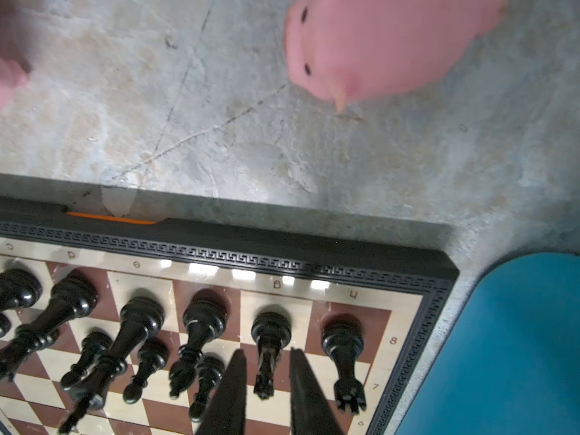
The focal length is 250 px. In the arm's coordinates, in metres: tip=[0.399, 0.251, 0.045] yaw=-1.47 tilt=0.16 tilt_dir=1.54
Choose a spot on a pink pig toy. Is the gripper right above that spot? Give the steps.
Pink pig toy: pixel (364, 48)
Going straight down, the gripper lands at: (264, 363)
Gap right in the picture ~ 0.024 m
Gap up in the picture ~ 0.095 m
Picture right, in the arm's axes = (cos(yaw), sin(yaw)) = (cos(-1.47), sin(-1.47)) = (0.101, -0.995)
Picture up, in the arm's axes = (-sin(yaw), cos(yaw)) = (0.995, 0.101)
Move = gap right * picture right + gap up * picture up = 0.024 * (0.101, -0.995) + 0.095 * (0.995, 0.101) = (0.097, -0.014) m
Target = tip + move = (0.399, 0.251) + (0.097, -0.014) = (0.496, 0.237) m
Distance to move = sqrt(0.097**2 + (-0.014)**2) = 0.098 m
Lined up (within 0.02 m)? 0.098 >= 0.02, so no
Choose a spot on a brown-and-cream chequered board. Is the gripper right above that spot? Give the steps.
Brown-and-cream chequered board: pixel (30, 403)
Going straight down, the gripper lands at: (264, 363)
Gap right in the picture ~ -0.173 m
Gap up in the picture ~ -0.101 m
Picture right, in the arm's axes = (cos(yaw), sin(yaw)) = (cos(-1.47), sin(-1.47)) = (0.101, -0.995)
Picture up, in the arm's axes = (-sin(yaw), cos(yaw)) = (0.995, 0.101)
Move = gap right * picture right + gap up * picture up = -0.173 * (0.101, -0.995) + (-0.101) * (0.995, 0.101) = (-0.118, 0.162) m
Target = tip + move = (0.399, 0.251) + (-0.118, 0.162) = (0.281, 0.413) m
Distance to move = sqrt((-0.118)**2 + 0.162**2) = 0.200 m
Lined up (within 0.02 m)? 0.200 >= 0.02, so no
